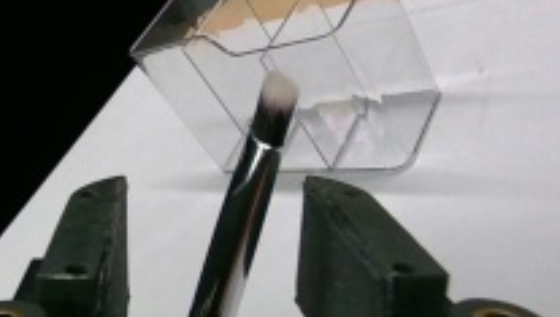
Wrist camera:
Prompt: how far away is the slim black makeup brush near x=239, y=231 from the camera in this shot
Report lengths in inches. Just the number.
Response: 3.5

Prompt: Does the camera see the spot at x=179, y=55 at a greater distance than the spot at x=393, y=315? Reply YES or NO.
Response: YES

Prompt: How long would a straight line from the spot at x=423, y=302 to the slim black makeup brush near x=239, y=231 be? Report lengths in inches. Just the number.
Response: 1.1

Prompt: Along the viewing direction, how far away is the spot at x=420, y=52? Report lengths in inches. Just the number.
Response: 12.2

